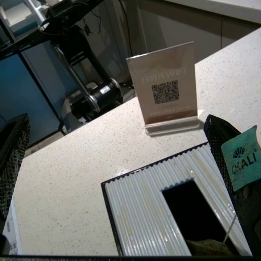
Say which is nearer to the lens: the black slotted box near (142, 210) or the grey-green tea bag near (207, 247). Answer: the grey-green tea bag
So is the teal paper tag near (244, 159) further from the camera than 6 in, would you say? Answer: no
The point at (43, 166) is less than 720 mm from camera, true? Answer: yes
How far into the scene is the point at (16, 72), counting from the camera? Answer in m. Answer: approx. 1.526 m
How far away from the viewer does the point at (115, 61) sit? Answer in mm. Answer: approx. 1880 mm
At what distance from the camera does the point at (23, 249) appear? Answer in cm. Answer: approx. 35.7 cm
